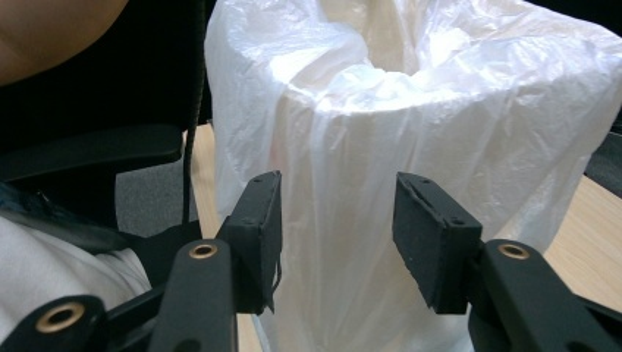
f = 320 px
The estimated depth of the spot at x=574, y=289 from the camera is 37.3 centimetres.
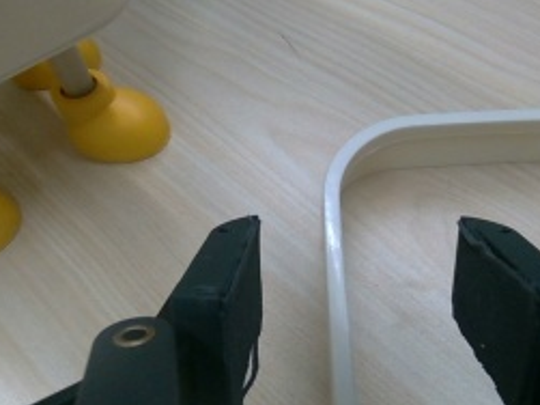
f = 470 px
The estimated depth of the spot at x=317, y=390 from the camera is 15.3 centimetres.
